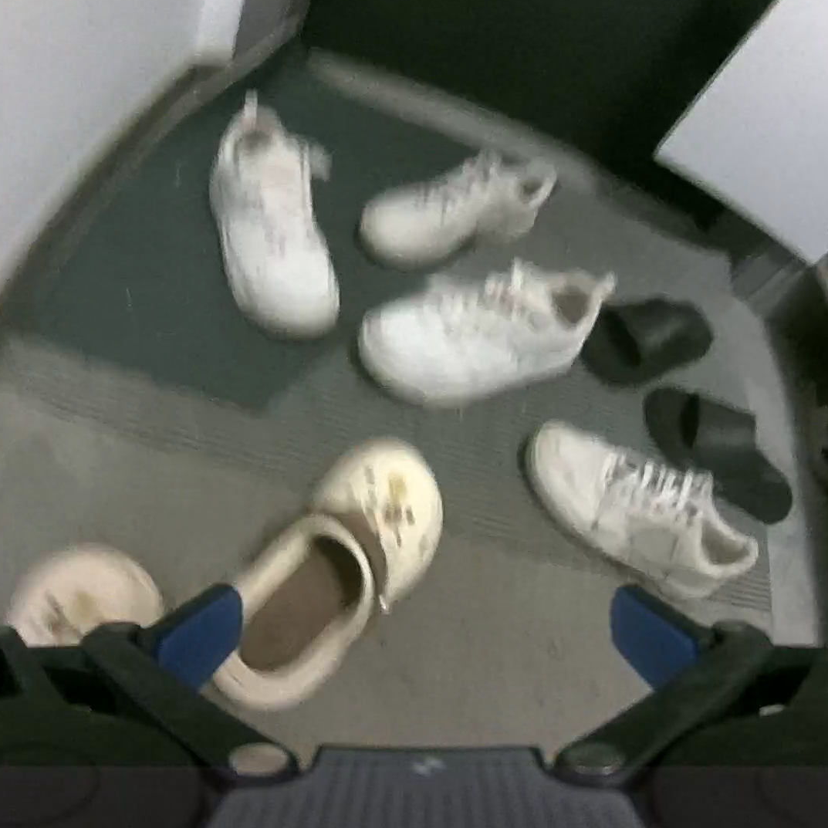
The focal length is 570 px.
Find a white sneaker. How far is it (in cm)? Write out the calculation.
Pixel: (647, 515)
Opposite edges: (608, 556), (666, 466)
Span in pixels = sqrt((666 - 608)^2 + (556 - 466)^2) = 107 px
Real span ≈ 11.2 cm
Distance = focal length * real span / span in pixels = 570 * 11.2 / 107 = 59.7 cm
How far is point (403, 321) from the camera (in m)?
0.56
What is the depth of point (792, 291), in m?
0.92
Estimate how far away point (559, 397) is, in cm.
67.7
